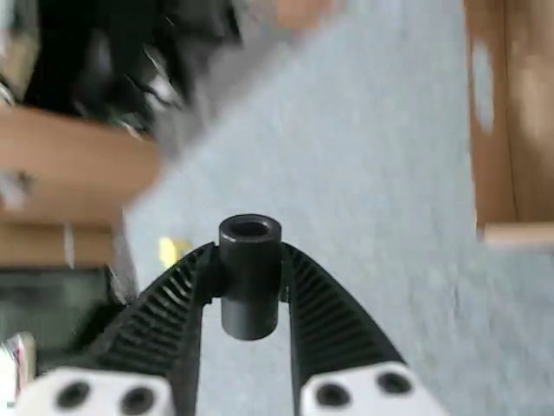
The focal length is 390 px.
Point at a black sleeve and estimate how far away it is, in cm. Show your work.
Position in the image: (249, 298)
Endpoints: (250, 214), (250, 340)
Apparent size = 340 − 214 = 126 px
Actual size ≈ 4.3 cm
Depth = focal length × actual size / apparent size = 390 × 4.3 / 126 = 13.3 cm
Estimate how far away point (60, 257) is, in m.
2.138
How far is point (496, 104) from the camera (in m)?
0.249
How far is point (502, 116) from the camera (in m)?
0.249
